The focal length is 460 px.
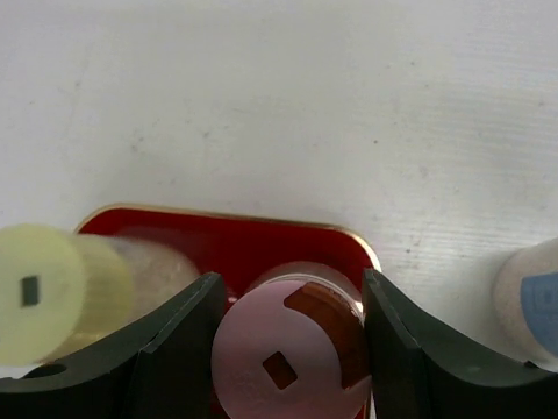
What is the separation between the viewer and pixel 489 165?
0.248 metres

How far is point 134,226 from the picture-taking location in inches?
10.04

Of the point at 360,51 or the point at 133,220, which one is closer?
the point at 133,220

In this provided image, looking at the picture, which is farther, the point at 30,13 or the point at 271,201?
the point at 30,13

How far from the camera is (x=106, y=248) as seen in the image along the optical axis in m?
0.166

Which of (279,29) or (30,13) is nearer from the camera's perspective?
(279,29)

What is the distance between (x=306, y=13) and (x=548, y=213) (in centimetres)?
18.5

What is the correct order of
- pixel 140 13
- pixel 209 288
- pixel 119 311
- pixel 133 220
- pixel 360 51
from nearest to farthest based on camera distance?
1. pixel 209 288
2. pixel 119 311
3. pixel 133 220
4. pixel 360 51
5. pixel 140 13

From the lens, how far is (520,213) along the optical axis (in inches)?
9.44

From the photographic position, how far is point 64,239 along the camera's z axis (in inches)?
6.03

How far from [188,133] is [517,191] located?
0.627 feet

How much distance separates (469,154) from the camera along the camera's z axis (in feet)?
0.824

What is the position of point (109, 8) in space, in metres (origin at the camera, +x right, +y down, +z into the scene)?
(-0.110, -0.130, 0.306)

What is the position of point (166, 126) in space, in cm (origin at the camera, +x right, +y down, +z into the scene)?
(-6.7, -5.0, 28.1)

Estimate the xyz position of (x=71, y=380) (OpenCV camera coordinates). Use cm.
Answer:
(-3.0, 2.5, 6.7)

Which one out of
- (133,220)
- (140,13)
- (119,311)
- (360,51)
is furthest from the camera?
(140,13)

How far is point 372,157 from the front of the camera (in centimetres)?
25.9

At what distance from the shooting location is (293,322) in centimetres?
12.0

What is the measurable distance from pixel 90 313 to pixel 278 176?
140 mm

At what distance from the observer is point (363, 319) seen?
0.129 meters

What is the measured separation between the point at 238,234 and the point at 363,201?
71 mm

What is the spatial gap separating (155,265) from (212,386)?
0.079m

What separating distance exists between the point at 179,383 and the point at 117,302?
0.073 meters
